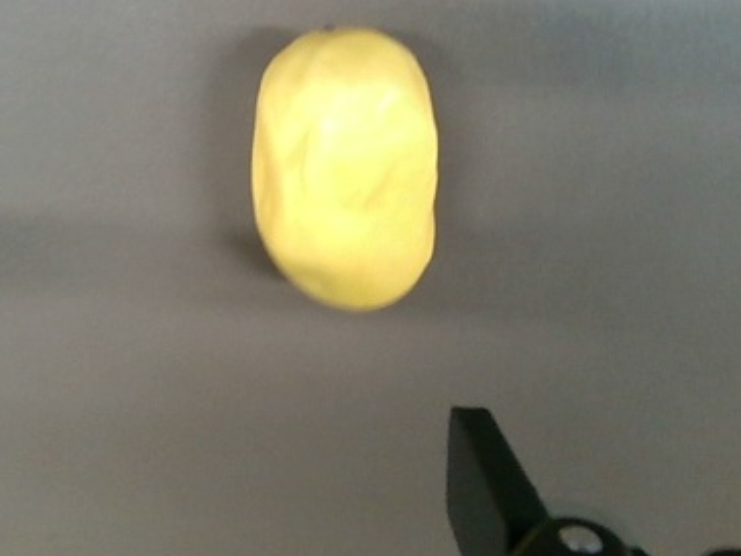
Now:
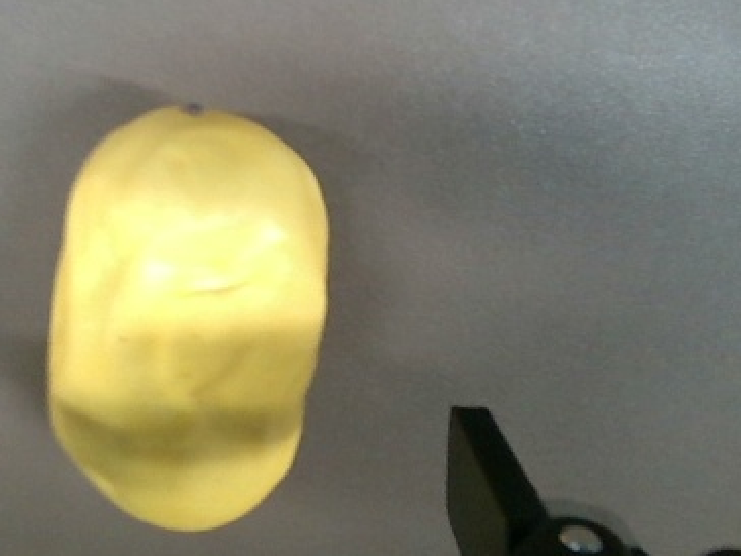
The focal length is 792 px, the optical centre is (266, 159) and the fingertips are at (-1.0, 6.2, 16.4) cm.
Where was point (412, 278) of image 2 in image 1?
[502, 149]
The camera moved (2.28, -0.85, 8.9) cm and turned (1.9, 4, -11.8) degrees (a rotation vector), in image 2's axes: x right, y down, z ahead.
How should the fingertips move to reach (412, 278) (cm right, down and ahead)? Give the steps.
In image 1: (502, 149)
Lens distortion: small
With the camera's turn undone = (502, 149) rotated by (-1.9, -4, 11.8) degrees = (438, 217)
Shift in y = 217 - 278 = -61 px
Pixels from centre = 217 - 159 = 58 px
Depth = (focal length * move down - pixels from centre * move ahead) / shift = (792 * (-0.85) - 58 * 8.9) / (-61) = (-673.2 - 516.2) / (-61) = -1189.4 / (-61) = 19.5 cm
Right of the camera = (x - centre x) * depth / focal length = (412 - 266) * 19.5 / 792 = 3.6 cm
Down from the camera = (y - centre y) * depth / focal length = (278 - 159) * 19.5 / 792 = 2.9 cm
Offset = (right, down, depth) - fingertips = (3.6, 2.9, 19.5) - (-1.0, 6.2, 16.4) = (4.6, -3.3, 3.1) cm
If I closed now, would that point be between the fingertips? no
